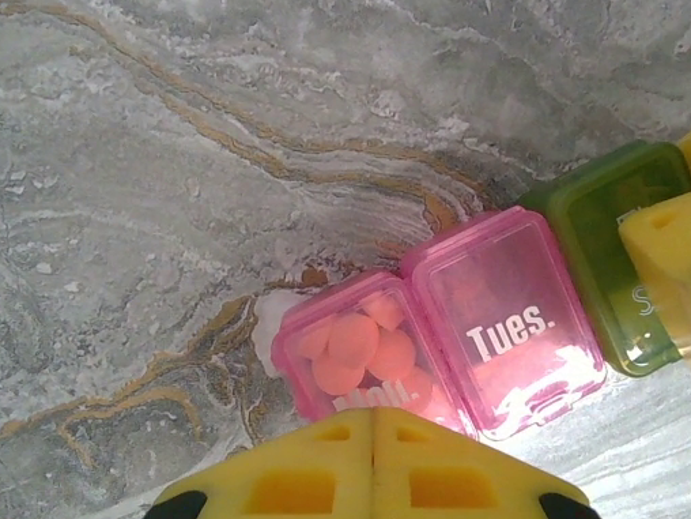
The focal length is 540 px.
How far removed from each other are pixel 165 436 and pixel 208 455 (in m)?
0.011

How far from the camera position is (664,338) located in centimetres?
10.1

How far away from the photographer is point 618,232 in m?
0.099

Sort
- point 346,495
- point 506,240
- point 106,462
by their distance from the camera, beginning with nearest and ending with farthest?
1. point 346,495
2. point 506,240
3. point 106,462

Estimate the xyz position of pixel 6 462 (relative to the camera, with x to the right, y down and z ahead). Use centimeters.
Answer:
(-7.4, 4.4, 11.9)

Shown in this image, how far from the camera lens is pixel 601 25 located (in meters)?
0.117

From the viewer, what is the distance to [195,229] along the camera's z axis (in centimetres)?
11.6

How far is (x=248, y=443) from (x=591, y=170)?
0.307ft

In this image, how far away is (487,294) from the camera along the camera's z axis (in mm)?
100

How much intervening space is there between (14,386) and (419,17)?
0.119m

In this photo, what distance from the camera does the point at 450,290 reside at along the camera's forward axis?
100mm

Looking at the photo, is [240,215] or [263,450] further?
[240,215]

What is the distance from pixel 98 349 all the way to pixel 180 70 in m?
0.062

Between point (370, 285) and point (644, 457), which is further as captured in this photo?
point (644, 457)

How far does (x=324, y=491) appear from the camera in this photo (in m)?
0.070

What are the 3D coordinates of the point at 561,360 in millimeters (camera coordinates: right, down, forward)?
(42, 19, 102)

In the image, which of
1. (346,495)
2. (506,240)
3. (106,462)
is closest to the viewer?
(346,495)

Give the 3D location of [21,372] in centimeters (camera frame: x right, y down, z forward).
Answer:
(-7.0, 2.4, 11.7)

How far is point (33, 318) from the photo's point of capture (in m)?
0.116

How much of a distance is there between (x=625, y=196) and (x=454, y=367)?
4.5cm

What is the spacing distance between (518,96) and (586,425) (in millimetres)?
80

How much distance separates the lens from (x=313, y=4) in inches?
4.41
